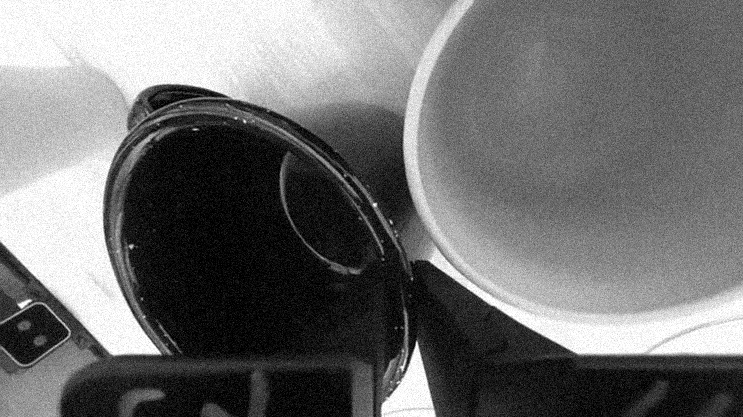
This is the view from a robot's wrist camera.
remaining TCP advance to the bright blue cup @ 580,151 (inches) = 1.9
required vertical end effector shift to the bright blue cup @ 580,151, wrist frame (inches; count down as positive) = -1.1
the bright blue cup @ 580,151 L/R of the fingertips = right
